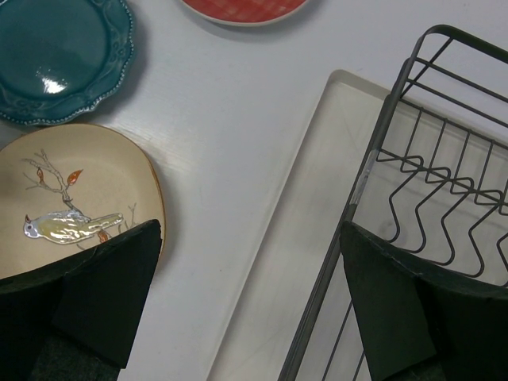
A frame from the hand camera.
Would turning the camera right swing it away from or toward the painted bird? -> Away from
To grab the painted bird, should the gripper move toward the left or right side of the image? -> Left
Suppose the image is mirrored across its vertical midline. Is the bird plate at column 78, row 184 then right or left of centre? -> Right
